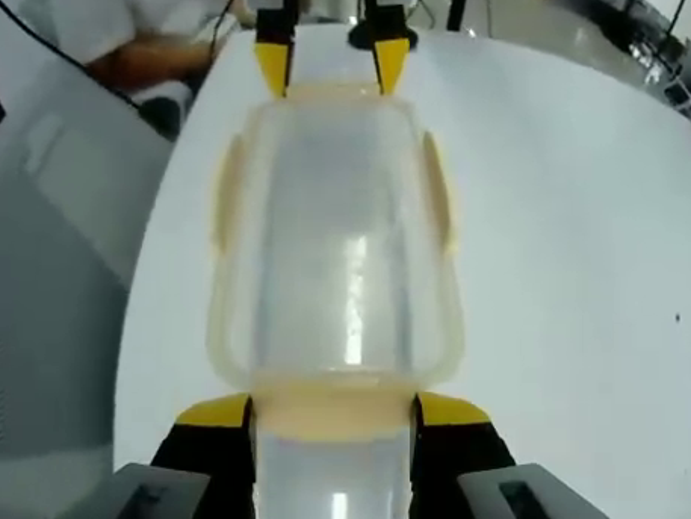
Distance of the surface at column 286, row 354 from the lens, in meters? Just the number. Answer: 0.17
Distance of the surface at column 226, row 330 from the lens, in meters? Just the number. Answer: 0.21
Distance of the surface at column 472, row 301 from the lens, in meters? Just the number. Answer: 0.24
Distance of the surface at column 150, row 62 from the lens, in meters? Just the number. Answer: 0.49
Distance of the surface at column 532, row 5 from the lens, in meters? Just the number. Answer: 2.30
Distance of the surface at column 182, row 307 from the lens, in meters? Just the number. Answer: 0.23
